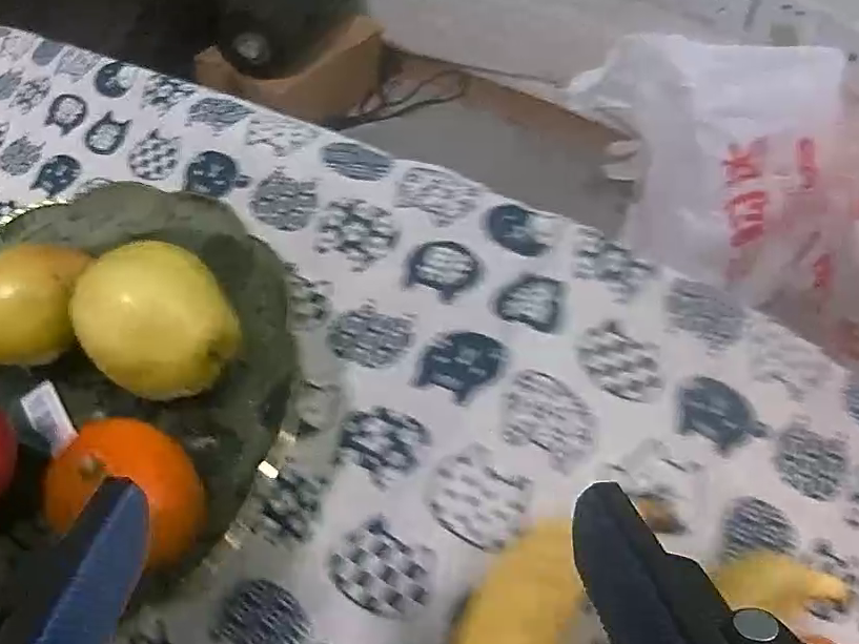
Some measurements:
What's the grasp width for the pear located at column 155, row 318? (Unit: centimeters) 6.6 centimetres
The white plastic bag located at column 739, row 128 and the pear located at column 155, row 318: which of them is farther from the lens? The white plastic bag
